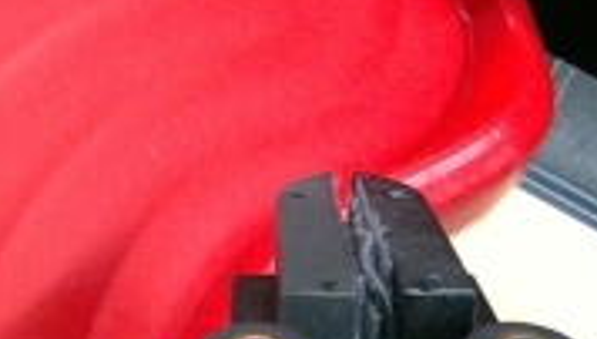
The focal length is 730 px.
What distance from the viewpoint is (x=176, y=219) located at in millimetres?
134

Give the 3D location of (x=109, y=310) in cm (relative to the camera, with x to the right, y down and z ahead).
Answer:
(-3.3, 2.4, 12.2)

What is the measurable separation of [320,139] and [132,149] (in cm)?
4.5

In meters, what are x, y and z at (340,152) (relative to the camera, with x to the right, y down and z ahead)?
(0.009, -0.003, 0.164)

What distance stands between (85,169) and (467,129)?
0.086m

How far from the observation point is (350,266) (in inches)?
3.33

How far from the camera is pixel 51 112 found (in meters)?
0.127

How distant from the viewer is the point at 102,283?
0.403 feet

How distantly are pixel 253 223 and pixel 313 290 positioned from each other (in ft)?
0.215

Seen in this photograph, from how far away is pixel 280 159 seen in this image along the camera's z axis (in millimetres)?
154

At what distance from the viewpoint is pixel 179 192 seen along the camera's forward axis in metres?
0.136

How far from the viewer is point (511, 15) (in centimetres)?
19.7

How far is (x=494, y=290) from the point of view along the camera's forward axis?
531 mm

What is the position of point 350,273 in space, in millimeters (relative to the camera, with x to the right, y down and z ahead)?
(6, 12, 83)

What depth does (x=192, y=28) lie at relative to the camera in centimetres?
15.0

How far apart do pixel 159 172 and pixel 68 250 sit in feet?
0.076

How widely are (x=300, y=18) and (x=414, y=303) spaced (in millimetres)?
104
